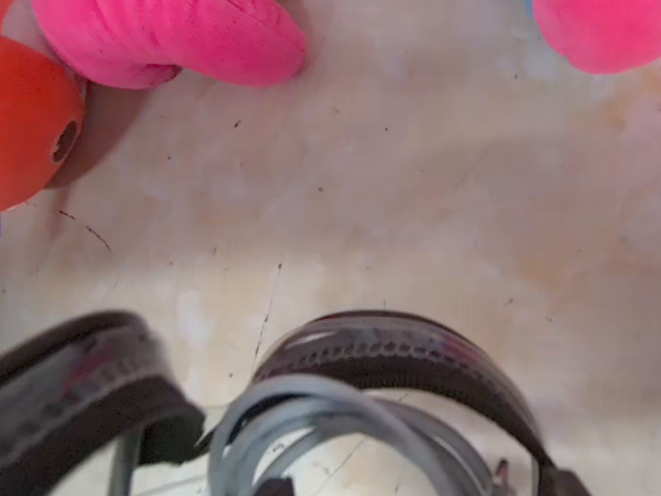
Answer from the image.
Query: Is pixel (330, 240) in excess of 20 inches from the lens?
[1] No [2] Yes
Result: 1
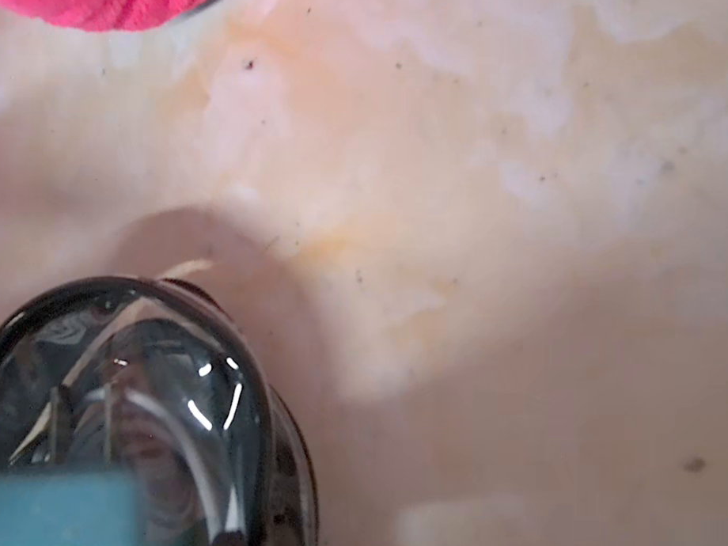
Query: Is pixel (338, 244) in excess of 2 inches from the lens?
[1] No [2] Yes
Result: 2
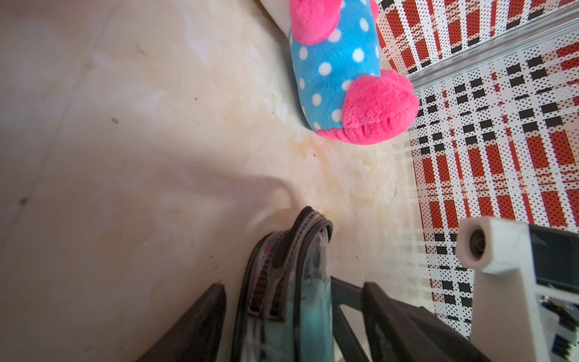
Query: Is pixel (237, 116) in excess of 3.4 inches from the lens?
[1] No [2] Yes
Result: 2
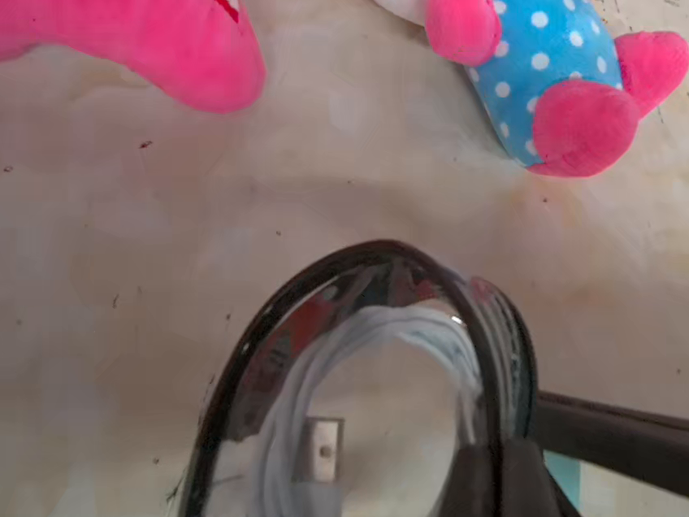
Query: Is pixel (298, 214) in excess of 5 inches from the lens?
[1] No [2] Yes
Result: 2
